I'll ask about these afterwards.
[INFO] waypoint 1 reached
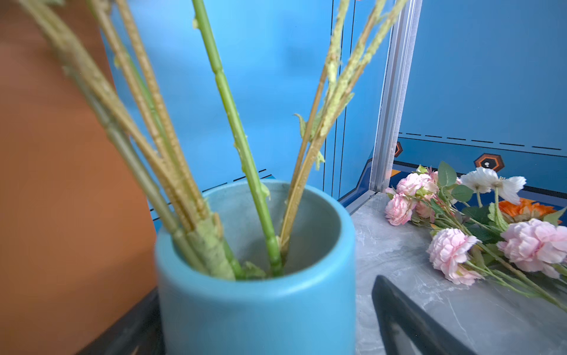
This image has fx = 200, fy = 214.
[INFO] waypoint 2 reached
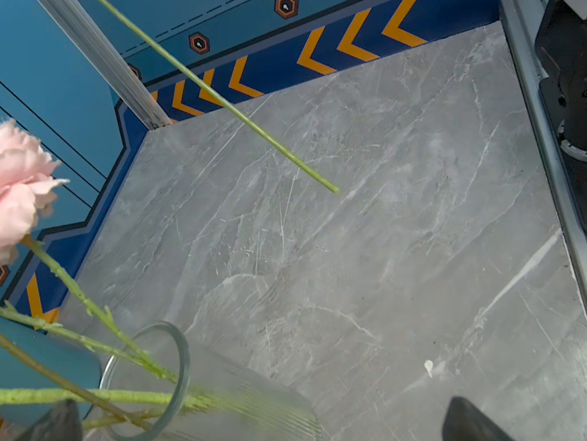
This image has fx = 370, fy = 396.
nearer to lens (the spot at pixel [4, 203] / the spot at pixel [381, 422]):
spot at pixel [4, 203]
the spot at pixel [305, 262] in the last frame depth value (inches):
18
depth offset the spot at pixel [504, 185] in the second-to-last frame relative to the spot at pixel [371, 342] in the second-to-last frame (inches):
5
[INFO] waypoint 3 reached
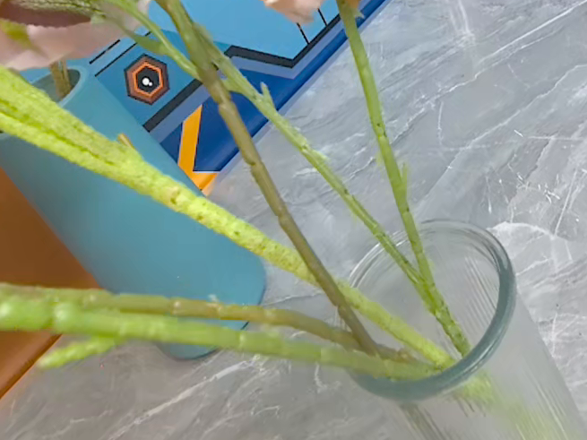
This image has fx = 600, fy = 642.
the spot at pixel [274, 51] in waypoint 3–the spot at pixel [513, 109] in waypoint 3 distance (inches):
13
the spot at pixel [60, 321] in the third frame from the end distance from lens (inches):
7
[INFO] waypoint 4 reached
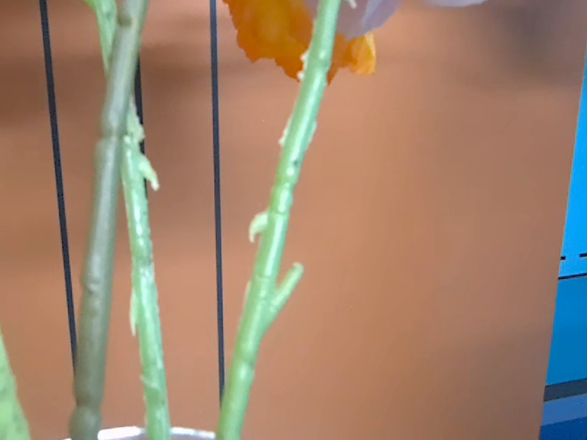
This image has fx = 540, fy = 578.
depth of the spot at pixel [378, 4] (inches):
5
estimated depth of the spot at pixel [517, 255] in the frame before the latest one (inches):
17
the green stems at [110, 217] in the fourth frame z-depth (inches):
3
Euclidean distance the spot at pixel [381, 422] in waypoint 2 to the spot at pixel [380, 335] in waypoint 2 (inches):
3
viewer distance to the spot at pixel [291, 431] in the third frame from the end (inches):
12
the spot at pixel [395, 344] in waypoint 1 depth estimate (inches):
3
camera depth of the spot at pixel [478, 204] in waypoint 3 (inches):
20
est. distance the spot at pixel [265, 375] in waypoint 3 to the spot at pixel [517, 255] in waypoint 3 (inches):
8
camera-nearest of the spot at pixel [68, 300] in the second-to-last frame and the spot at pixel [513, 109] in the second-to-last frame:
spot at pixel [68, 300] in the second-to-last frame
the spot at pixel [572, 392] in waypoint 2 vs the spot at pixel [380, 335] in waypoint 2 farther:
spot at pixel [380, 335] in waypoint 2
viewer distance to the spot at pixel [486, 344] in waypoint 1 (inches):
9
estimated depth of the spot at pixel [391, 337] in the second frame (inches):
15
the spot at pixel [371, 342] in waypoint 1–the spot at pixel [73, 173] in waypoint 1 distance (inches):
13
